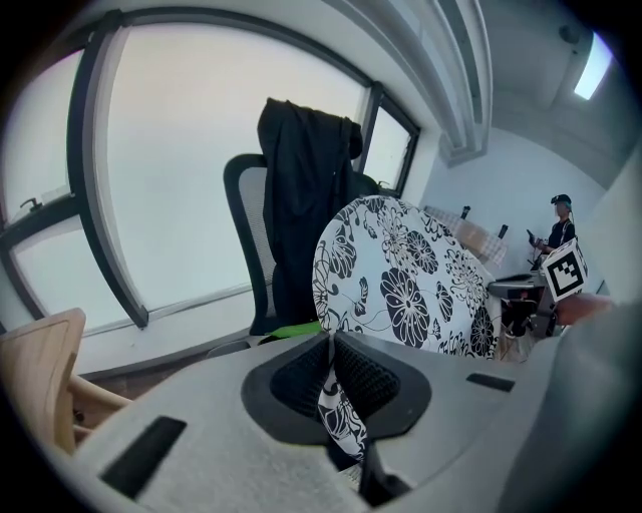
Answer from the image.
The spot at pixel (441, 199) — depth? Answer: 78.0 inches.
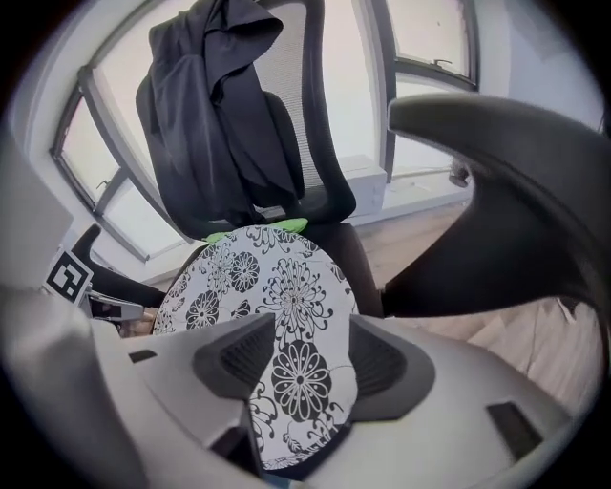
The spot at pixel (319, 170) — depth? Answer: 9.2 inches.
